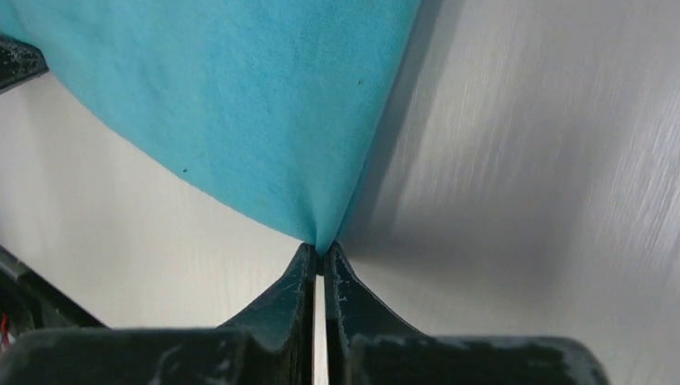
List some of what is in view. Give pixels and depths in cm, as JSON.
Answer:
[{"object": "turquoise cloth", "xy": [246, 90], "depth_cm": 14.6}]

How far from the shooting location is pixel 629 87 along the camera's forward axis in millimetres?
91

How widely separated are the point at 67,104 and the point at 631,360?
28.9 cm

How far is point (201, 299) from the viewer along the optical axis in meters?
0.211

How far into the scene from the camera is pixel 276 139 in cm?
14.4

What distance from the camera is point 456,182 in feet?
0.390

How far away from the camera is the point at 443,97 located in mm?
114

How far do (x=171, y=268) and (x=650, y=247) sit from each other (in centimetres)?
21.0

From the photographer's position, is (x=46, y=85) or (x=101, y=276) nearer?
(x=46, y=85)

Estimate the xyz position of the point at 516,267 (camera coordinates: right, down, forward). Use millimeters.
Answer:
(51, 22, 116)

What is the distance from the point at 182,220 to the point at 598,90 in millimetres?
180

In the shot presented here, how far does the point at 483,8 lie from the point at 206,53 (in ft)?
0.328

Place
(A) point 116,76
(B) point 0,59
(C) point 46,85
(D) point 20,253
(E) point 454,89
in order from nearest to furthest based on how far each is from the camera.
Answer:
(E) point 454,89 → (A) point 116,76 → (B) point 0,59 → (C) point 46,85 → (D) point 20,253

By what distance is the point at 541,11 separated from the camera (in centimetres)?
9.6

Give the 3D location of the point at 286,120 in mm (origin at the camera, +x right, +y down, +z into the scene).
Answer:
(-18, -25, 140)

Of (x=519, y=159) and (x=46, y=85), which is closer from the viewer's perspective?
(x=519, y=159)

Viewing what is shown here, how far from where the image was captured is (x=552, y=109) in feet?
0.330

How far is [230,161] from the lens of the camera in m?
0.161
